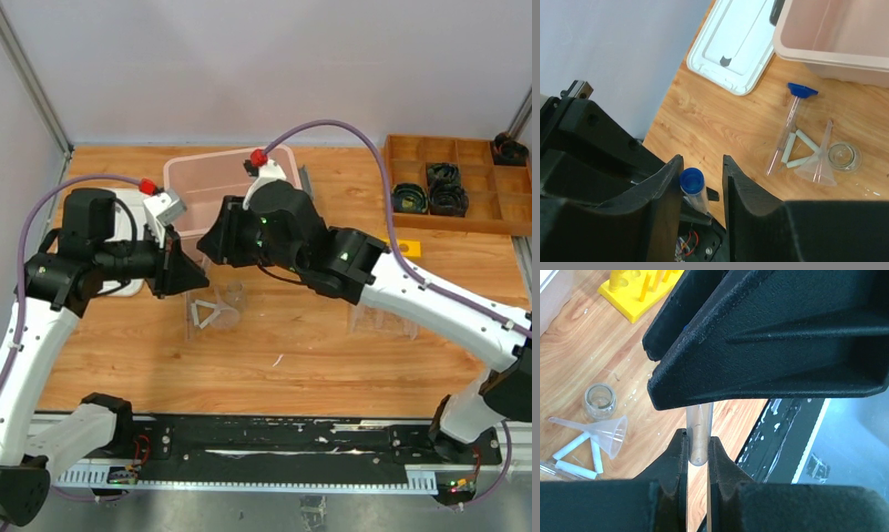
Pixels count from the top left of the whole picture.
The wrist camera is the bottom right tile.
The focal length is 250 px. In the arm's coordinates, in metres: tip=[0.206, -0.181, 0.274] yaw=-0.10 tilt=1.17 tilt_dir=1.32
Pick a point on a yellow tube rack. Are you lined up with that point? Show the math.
Yellow tube rack: at (638, 288)
Spot straight below the gripper: (641, 461)
Offset right in the picture: about -0.033 m
Offset up in the picture: about 0.289 m
Picture right, in the arm's axes = (cos(yaw), sin(yaw)) = (cos(-0.10), sin(-0.10)) = (0.995, -0.100)
Picture up, in the arm's axes = (-sin(yaw), cos(yaw)) = (0.100, 0.995)
Move = offset right * picture right + offset up * picture up = -0.033 * (0.995, -0.100) + 0.289 * (0.100, 0.995) = (-0.004, 0.291) m
New position = tip + move = (0.206, -0.181) + (-0.004, 0.291) = (0.202, 0.110) m
Distance to move = sqrt((-0.004)^2 + 0.291^2) = 0.291 m
Lined up (within 0.02 m)? 0.291 >= 0.02, so no
